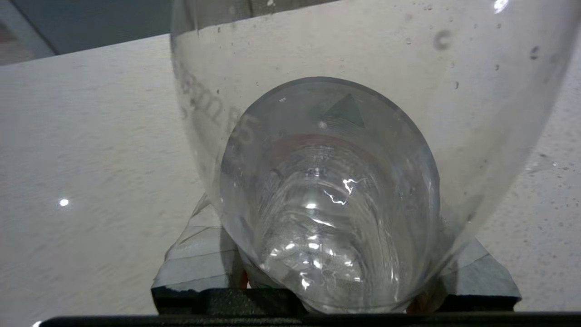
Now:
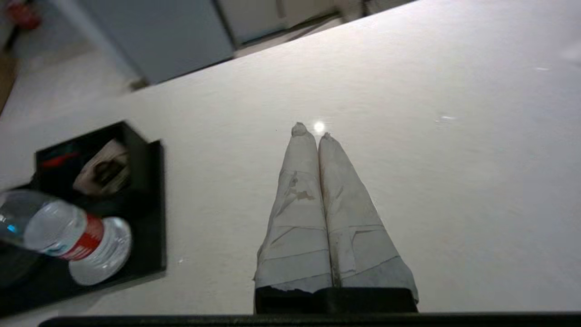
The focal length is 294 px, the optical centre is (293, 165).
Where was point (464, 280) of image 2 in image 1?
out of view
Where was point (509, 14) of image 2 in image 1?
out of view
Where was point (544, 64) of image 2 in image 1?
out of view
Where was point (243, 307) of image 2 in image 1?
out of view
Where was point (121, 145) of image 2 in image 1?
out of view
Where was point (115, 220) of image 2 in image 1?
out of view
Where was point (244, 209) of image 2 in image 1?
out of view
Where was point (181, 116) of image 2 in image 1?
[39, 120]
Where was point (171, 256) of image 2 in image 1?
out of view
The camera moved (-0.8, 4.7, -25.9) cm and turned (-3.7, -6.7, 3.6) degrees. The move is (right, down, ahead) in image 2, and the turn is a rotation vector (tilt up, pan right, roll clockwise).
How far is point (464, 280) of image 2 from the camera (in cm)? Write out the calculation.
Same point in image 1: out of view, so can't triangulate
Depth by eye ≈ 35.3 cm
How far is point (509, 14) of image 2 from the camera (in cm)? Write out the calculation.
Same point in image 1: out of view, so can't triangulate
Depth by eye ≈ 54.7 cm
